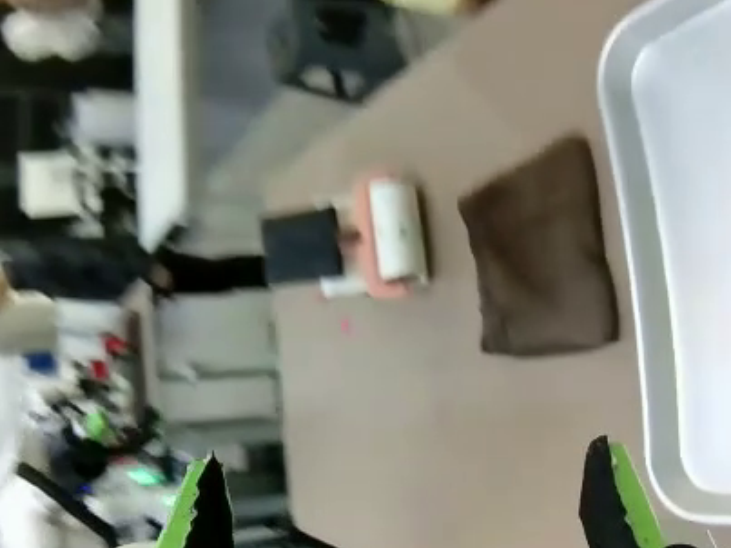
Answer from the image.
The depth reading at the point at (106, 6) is 4.852 m.
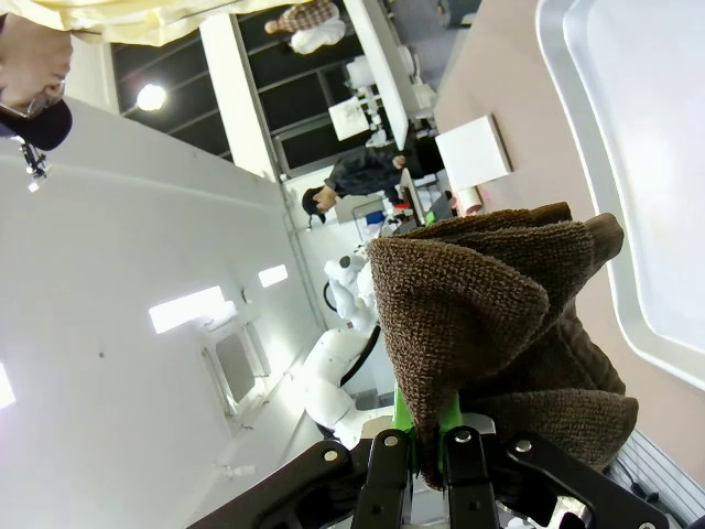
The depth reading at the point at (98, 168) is 2.158 m.
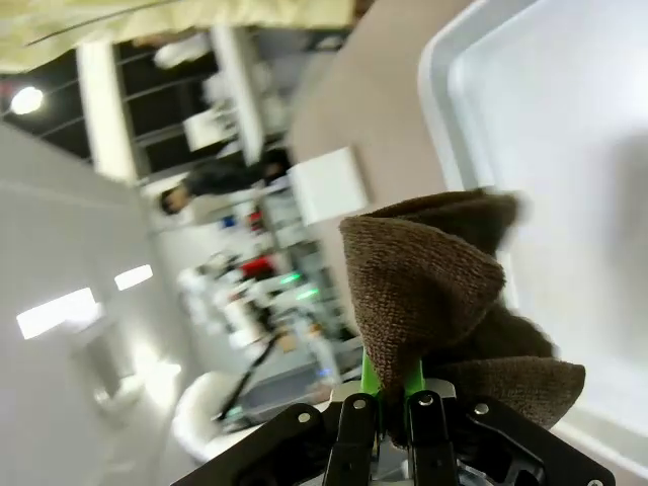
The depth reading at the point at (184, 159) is 6.072 m.
